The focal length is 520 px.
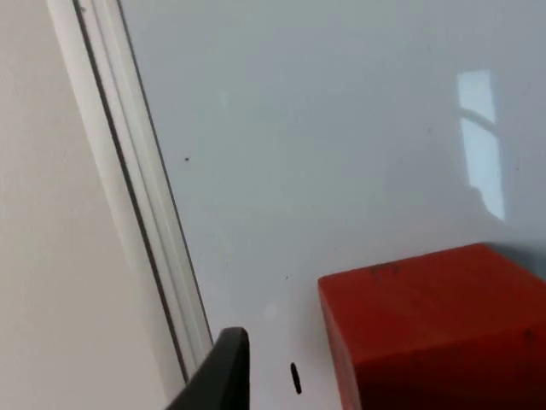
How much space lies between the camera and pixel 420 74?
159mm

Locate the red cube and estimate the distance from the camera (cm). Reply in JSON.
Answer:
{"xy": [435, 330], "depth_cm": 11.6}

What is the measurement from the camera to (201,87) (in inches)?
6.05

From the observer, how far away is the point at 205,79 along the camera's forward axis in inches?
6.04

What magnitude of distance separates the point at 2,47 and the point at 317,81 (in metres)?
0.090

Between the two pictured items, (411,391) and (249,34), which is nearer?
(411,391)

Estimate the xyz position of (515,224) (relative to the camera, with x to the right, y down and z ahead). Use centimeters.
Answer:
(7.8, 0.3, 17.1)

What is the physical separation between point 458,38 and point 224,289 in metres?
0.104

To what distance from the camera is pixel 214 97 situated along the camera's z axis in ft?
0.507

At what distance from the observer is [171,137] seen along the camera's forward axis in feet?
0.510

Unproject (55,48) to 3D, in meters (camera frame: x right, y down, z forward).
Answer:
(-0.063, -0.047, 0.150)

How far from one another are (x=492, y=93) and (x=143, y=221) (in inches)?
4.50

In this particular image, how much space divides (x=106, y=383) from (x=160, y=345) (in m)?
0.021

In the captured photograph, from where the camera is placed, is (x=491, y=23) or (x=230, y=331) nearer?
(x=230, y=331)

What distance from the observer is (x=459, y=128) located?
0.536ft

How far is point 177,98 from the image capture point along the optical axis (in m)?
0.154

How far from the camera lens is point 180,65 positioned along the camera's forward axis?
0.499ft
